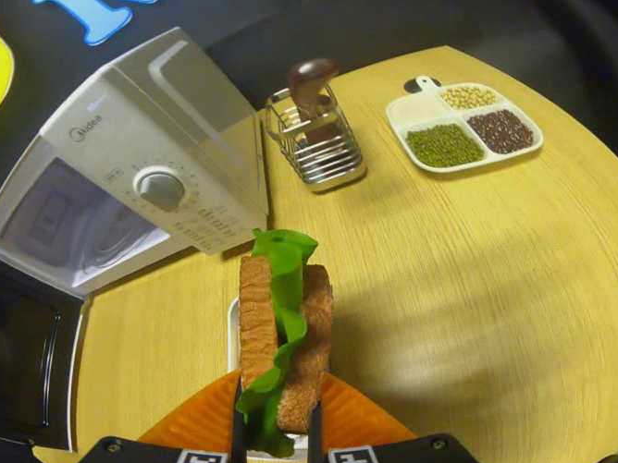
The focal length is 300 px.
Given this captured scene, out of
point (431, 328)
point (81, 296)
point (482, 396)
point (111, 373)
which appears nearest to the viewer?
point (482, 396)

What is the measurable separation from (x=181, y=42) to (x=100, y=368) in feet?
1.82

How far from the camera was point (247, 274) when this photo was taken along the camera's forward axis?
0.407ft

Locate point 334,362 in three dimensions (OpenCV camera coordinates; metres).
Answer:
(0.023, 0.118, 0.214)

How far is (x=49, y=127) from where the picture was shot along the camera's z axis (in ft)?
0.46

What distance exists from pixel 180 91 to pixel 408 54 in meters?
0.45

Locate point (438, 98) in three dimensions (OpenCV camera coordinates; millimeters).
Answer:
(172, -195, 319)

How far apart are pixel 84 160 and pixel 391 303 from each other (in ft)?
0.91

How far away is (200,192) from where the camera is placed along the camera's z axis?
23.8cm

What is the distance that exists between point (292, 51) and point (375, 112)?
0.21m

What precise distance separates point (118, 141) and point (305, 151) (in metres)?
0.18

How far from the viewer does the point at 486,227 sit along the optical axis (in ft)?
0.73

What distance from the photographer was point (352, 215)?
29.2 centimetres

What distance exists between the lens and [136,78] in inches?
6.49

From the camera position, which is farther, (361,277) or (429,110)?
(429,110)

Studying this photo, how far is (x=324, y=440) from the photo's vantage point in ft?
0.23

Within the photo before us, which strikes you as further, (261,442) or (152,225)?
(152,225)

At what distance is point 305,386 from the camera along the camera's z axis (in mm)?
98

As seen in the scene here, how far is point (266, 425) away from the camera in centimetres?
8.8

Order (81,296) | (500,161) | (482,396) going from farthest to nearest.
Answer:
(81,296) → (500,161) → (482,396)

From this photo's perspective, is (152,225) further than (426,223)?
Yes

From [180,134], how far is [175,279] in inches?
9.14

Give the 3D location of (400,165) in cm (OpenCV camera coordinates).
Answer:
(9.9, -8.1, 30.2)
